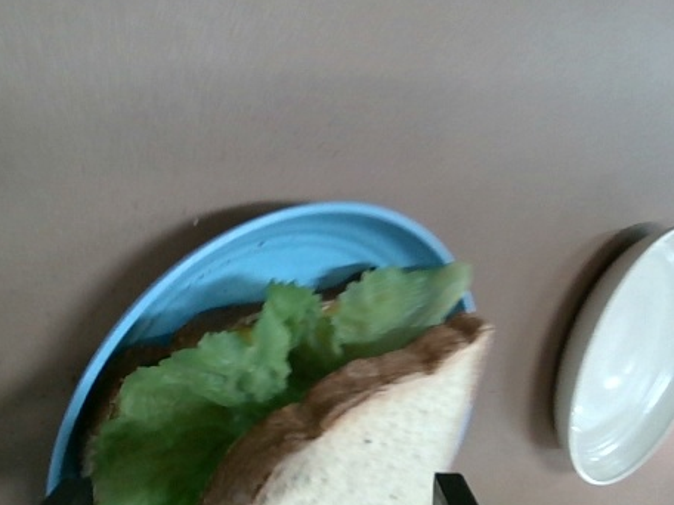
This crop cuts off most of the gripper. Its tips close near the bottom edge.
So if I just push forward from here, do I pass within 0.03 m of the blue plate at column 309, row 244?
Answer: No
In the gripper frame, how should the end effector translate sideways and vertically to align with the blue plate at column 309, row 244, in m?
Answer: 0.013 m to the right, then 0.067 m up
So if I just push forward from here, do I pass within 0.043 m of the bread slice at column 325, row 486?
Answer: Yes
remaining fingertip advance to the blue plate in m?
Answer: 0.067 m
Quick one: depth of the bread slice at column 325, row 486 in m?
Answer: 0.171 m
